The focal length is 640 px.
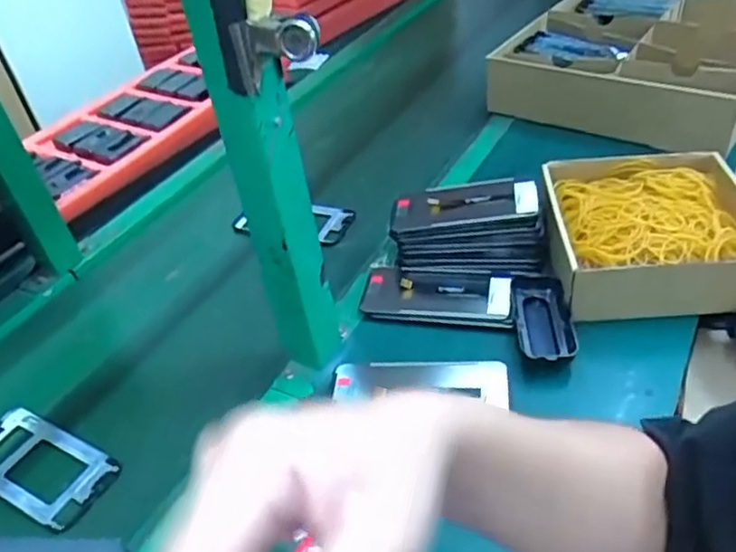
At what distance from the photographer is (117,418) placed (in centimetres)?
78.4

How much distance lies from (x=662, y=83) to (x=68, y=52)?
5.517 ft

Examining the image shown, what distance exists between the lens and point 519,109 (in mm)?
979

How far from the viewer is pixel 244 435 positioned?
0.681 feet

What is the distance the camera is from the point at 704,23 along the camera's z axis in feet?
3.02

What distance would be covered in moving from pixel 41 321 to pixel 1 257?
0.452ft

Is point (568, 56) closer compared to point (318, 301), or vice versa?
point (318, 301)

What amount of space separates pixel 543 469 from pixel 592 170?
0.51 m

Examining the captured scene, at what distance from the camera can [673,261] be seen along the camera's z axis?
61.1 centimetres

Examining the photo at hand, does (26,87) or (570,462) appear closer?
(570,462)

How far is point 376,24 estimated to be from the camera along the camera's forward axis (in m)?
1.28

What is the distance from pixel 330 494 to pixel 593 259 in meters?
0.49

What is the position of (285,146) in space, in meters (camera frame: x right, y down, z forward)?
(-0.063, -0.099, 0.487)

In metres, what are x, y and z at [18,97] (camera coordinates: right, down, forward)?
(-1.003, -0.513, 1.831)

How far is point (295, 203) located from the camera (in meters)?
0.52

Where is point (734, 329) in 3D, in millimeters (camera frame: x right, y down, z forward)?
(369, 54, 642)

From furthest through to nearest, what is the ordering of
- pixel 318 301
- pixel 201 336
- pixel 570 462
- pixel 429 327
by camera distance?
pixel 201 336 → pixel 429 327 → pixel 318 301 → pixel 570 462

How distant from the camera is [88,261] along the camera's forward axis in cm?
81.7

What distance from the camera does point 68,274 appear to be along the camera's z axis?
811mm

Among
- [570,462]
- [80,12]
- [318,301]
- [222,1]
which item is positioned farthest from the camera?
[80,12]

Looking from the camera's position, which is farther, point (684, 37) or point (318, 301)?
point (684, 37)

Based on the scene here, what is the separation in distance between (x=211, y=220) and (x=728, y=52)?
2.404ft

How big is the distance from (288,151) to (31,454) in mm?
394
